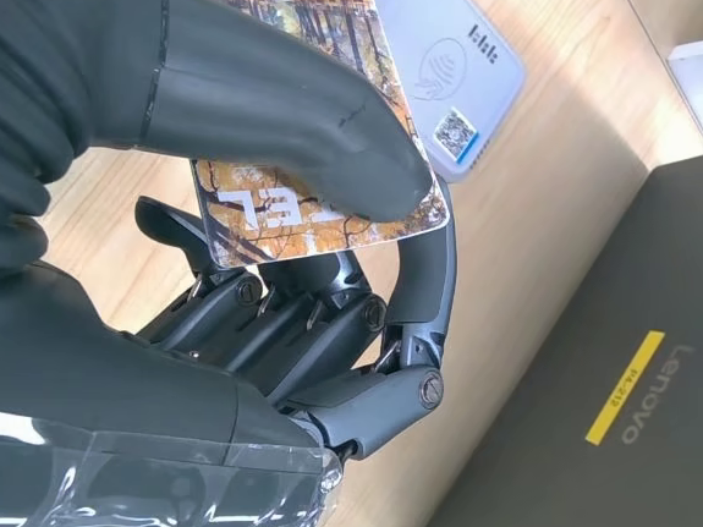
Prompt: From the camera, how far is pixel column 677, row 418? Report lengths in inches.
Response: Close to 9.2 inches.

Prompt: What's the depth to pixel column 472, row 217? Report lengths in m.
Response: Its depth is about 0.332 metres.

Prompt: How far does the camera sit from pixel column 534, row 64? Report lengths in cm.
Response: The camera is 33.1 centimetres from pixel column 534, row 64.

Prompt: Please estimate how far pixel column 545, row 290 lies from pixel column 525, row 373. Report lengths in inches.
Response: Best guess: 2.5 inches.

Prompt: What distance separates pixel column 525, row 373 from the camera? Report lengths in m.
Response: Roughly 0.370 metres from the viewpoint.

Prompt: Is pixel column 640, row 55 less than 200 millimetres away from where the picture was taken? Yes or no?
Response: no

